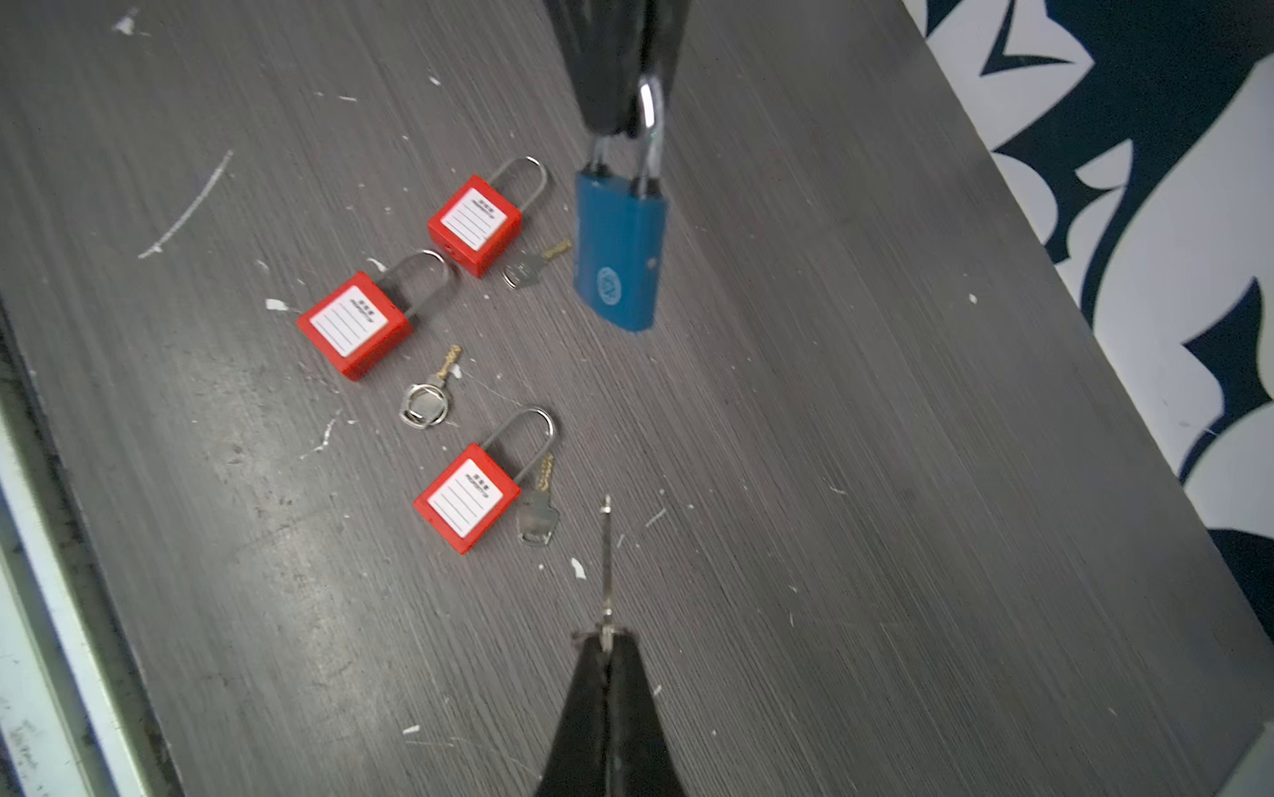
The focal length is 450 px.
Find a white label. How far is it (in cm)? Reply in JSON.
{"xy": [347, 322], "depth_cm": 25.0}
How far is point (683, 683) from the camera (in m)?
0.271
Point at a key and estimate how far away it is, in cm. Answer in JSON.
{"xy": [524, 269], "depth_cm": 29.8}
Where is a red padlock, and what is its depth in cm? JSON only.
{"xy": [475, 225], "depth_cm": 27.6}
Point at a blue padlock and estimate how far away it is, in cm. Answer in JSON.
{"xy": [621, 206], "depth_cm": 11.6}
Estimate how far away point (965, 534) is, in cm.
33.5
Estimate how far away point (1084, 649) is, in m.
0.340
